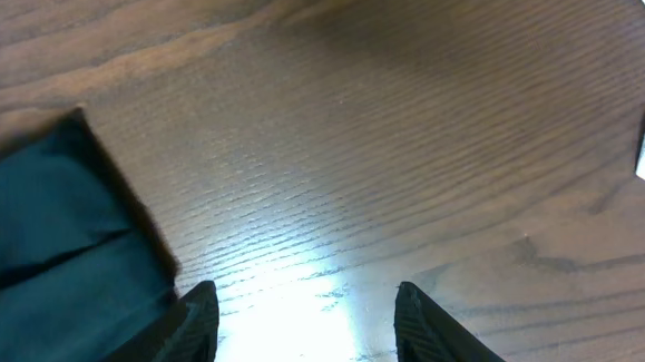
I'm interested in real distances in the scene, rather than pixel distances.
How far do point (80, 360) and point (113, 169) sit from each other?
0.137 meters

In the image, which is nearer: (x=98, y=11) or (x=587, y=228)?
(x=98, y=11)

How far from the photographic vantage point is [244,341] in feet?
0.831

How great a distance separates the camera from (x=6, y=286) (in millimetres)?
236

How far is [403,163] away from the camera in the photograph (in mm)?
234

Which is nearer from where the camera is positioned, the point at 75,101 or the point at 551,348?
the point at 75,101

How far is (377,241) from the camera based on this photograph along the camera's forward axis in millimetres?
242

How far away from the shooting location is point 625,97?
228 millimetres

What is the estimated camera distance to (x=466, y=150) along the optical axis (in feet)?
0.764

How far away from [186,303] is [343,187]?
6.46 inches

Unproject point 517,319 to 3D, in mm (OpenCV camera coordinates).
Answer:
(133, 94, 252)

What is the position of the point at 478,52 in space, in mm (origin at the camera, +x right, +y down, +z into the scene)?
(95, -78, 223)

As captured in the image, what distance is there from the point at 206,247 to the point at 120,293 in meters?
0.065

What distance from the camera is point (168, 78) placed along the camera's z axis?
0.223 m

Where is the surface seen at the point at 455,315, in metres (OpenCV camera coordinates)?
(0.091, 0.092, 0.251)

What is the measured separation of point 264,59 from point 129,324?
7.82 inches

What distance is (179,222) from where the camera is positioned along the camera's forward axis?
0.783 ft

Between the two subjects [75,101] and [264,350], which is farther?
[264,350]

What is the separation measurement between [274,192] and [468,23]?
0.519 ft

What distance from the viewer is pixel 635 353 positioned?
25.6 cm

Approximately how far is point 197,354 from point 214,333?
0.044 feet
